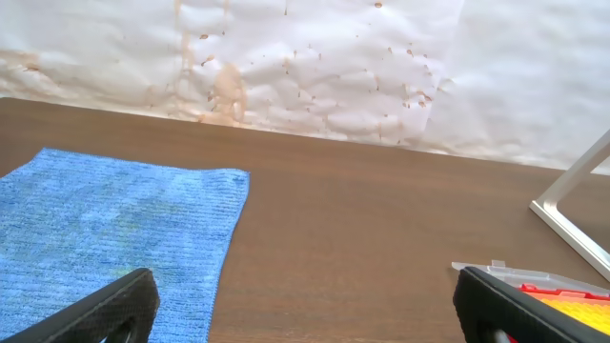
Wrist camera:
The remaining forward travel before the fingers are even with the cloth at (x=105, y=215) is 20.2 centimeters.
The lateral correction needed for the cloth at (x=105, y=215) is to the left.
